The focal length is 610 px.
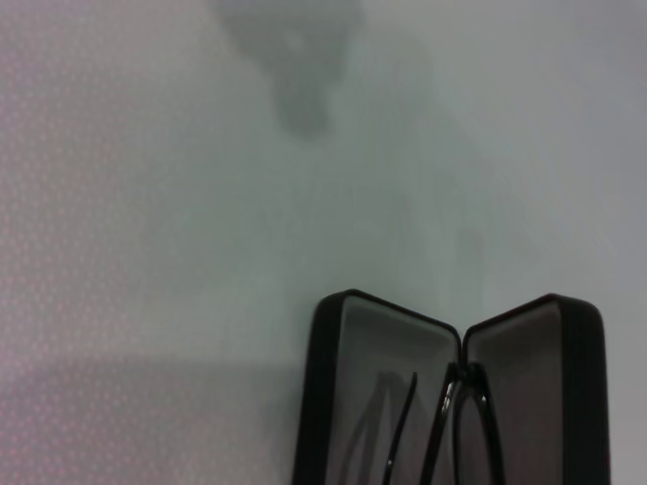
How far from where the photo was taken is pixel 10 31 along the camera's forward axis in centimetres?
17.8

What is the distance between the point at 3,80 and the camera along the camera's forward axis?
0.572 ft
